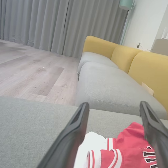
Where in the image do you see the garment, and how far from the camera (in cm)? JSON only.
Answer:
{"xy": [124, 164], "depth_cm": 22.9}

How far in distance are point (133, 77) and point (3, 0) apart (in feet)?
11.715

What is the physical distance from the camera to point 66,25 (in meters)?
3.635

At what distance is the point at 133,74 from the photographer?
1535 mm

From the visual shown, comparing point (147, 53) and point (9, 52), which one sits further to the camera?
point (9, 52)

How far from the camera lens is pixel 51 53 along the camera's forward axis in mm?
3555

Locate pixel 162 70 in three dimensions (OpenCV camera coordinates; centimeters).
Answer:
(63.4, -11.2, 97.2)

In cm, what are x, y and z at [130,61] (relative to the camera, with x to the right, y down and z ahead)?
(63.5, -30.7, 173.1)

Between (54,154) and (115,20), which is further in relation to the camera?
(115,20)

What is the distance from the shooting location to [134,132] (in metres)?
0.341

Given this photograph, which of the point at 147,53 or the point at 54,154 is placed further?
the point at 147,53

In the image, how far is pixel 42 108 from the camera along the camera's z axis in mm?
442

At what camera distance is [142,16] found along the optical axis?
244.2cm

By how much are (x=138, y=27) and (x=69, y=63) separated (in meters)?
1.606

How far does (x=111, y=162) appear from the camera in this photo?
22.3 cm

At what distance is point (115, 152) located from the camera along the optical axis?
24.9cm

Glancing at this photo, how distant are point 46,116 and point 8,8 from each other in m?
3.952

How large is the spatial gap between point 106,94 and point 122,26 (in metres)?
3.426
